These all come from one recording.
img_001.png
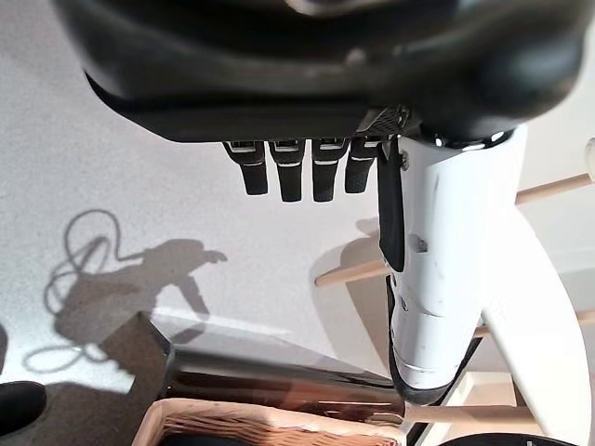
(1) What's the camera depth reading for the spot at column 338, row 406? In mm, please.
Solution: 283
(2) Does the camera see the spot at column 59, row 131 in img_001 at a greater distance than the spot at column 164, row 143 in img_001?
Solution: No
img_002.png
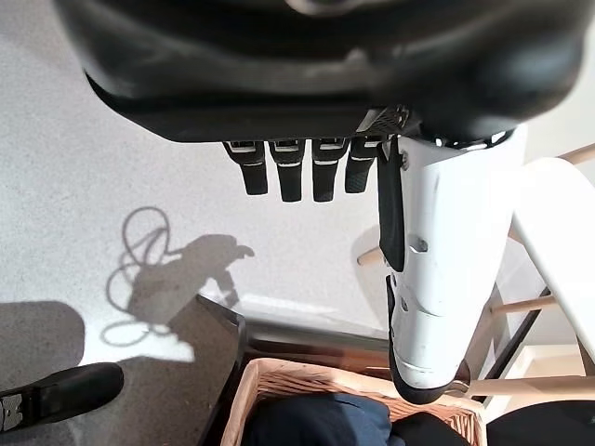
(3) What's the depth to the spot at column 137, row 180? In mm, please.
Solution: 577
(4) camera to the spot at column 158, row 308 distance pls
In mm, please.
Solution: 519
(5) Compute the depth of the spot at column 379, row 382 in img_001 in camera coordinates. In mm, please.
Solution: 326
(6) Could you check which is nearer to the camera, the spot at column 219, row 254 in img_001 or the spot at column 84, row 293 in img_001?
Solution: spot at column 84, row 293 in img_001
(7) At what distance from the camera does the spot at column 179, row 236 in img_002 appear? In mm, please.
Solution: 577
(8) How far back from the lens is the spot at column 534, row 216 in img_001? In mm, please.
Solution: 1160
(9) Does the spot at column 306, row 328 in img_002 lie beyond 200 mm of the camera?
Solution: Yes
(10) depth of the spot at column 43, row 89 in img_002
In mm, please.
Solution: 558
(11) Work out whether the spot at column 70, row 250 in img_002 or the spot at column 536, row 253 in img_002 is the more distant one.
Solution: spot at column 70, row 250 in img_002
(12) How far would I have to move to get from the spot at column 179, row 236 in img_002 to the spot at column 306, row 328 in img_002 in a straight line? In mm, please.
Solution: 394
